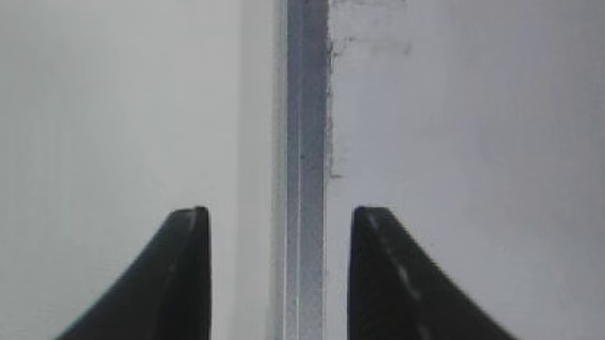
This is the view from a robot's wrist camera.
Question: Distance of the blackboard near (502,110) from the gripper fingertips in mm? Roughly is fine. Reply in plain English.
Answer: The blackboard near (502,110) sits 198 mm from the gripper's fingertips.

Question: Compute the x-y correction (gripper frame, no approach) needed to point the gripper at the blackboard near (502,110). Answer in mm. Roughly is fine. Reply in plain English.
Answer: In the tool frame, pointing the fingers straight at the blackboard near (502,110) calls for a shift of 91 mm right and 44 mm down.

